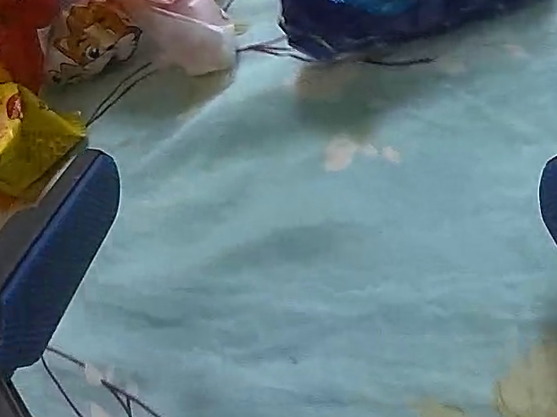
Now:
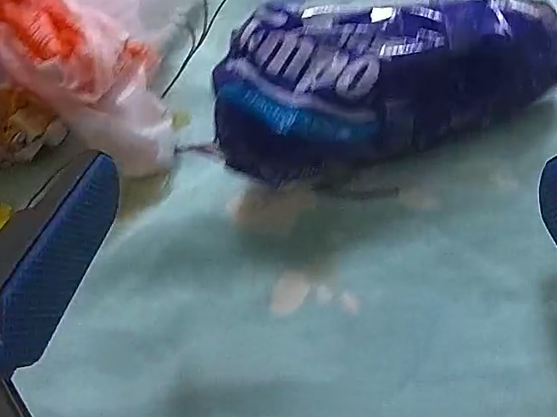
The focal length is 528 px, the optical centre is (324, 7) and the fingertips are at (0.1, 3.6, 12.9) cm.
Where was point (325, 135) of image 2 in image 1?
[371, 7]
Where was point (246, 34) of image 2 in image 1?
out of view
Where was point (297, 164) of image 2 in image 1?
[348, 35]
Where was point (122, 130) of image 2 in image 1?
[194, 27]
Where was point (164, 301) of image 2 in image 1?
[227, 171]
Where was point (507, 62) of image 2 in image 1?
out of view
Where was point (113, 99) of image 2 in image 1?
[186, 3]
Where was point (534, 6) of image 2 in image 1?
out of view
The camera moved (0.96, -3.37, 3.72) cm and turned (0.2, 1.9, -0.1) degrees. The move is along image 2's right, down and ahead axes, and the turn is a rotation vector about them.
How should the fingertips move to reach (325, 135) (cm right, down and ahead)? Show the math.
Match in image 1: (371, 7)
Lens distortion: small
With the camera's turn undone = (371, 7) rotated by (-0.2, -1.9, 0.1) degrees = (353, 9)
Shift in y = 9 - 135 = -126 px
Pixels from centre = 9 - 7 = 2 px
Depth = (focal length * move down - pixels from centre * move ahead) / shift = (528 * (-3.37) - 2 * 3.72) / (-126) = (-1779.36 - 7.44) / (-126) = -1786.8 / (-126) = 14.2 cm
Right of the camera = (x - centre x) * depth / focal length = (325 - 324) * 14.2 / 528 = 0.0 cm
Down from the camera = (y - centre y) * depth / focal length = (135 - 7) * 14.2 / 528 = 3.4 cm
From the fingertips = (right, down, depth) - fingertips = (0.0, 3.4, 14.2) - (0.1, 3.6, 12.9) = (-0.1, -0.2, 1.3) cm
Between the fingers? maybe
